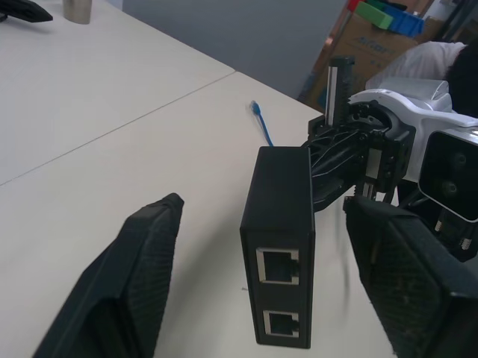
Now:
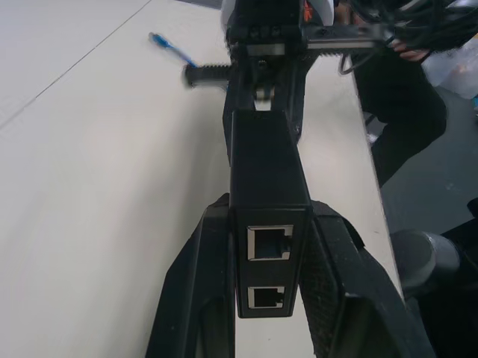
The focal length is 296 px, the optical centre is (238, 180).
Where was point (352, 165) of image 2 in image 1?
hidden
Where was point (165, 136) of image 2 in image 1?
[209, 188]
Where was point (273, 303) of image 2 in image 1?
on the gripper
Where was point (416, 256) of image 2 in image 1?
out of view
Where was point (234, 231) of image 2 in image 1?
on the gripper
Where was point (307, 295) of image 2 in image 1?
on the gripper
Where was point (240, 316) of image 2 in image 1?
on the gripper
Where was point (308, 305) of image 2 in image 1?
on the gripper
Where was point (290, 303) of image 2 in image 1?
on the gripper
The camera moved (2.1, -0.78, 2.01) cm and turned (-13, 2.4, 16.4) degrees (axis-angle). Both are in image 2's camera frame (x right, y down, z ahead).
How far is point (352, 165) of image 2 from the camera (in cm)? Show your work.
Match in image 1: hidden, so can't triangulate
Estimated depth ~ 30.2 cm
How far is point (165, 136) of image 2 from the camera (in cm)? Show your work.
Match in image 1: (209, 188)
Lens distortion: small
Corrected for the turn = (209, 188) rotated by (13, -2.4, -16.4) degrees = (190, 131)
Disparity in x = 190 - 165 = 25 px
Pixels from centre = 190 - 238 = -48 px
Depth = (focal length * move right - pixels from centre * move ahead) / disparity = (296 * 2.1 - (-48) * 2.01) / 25 = (621.6 - (-96.48)) / 25 = 718.08 / 25 = 28.7 cm
